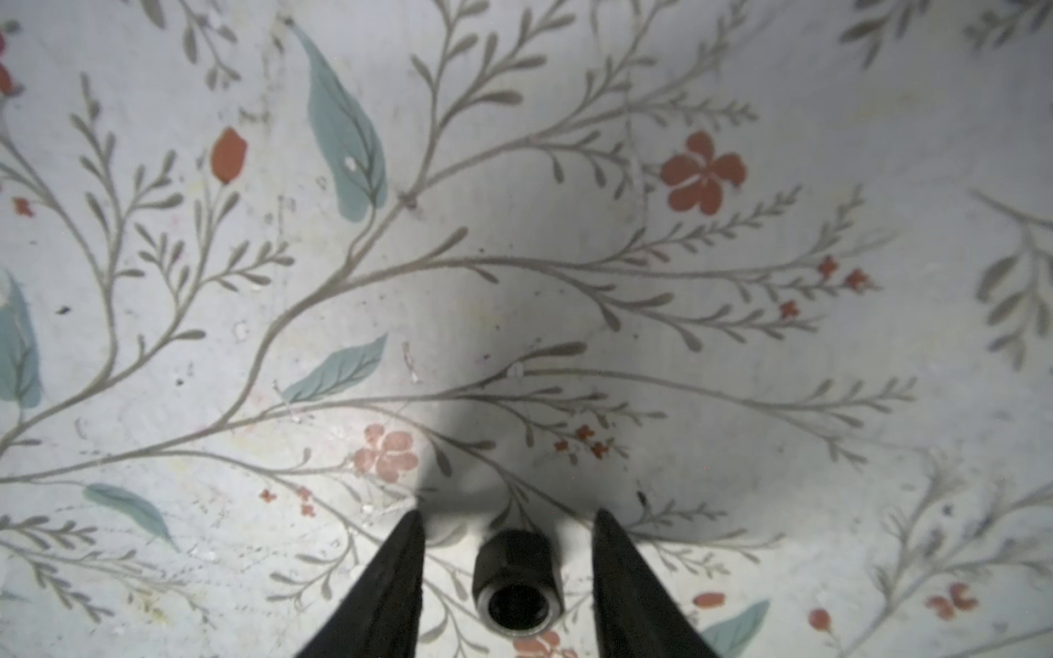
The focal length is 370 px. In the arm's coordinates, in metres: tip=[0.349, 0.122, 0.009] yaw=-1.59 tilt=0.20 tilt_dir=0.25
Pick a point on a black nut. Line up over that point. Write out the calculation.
Black nut: pixel (513, 581)
Going straight down, the gripper lands at: (504, 531)
Error right in the image ~ 0.002 m
Error up in the image ~ -0.005 m
Image right, in the arm's axes = (cos(yaw), sin(yaw)) = (cos(-1.59), sin(-1.59)) = (-0.019, -1.000)
Image up, in the arm's axes = (-sin(yaw), cos(yaw)) = (1.000, -0.019)
Move = error right * image right + error up * image up = 0.002 * (-0.019, -1.000) + (-0.005) * (1.000, -0.019) = (-0.005, -0.002) m
New position = tip + move = (0.349, 0.122) + (-0.005, -0.002) = (0.344, 0.120) m
Length of the move = sqrt((-0.005)**2 + (-0.002)**2) = 0.005 m
Already lined up (within 0.02 m)? 0.005 < 0.02, so yes
